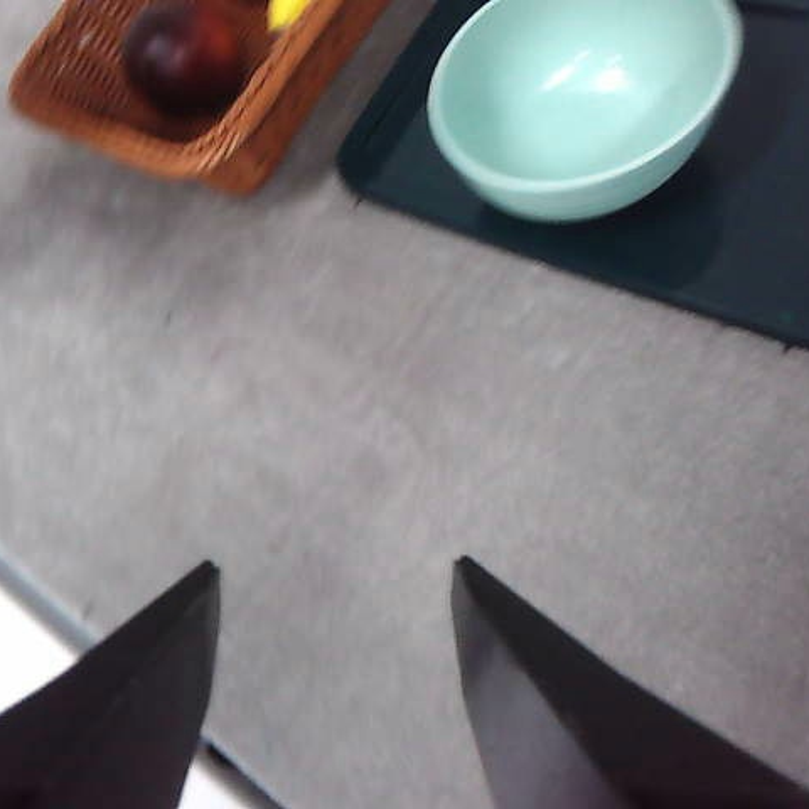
Input: to reach the plum near (186,56) the gripper should move how much each direction in its frame
Give it in inches. No need to be exact.
Output: 3 to the left, 4 up and 14 forward
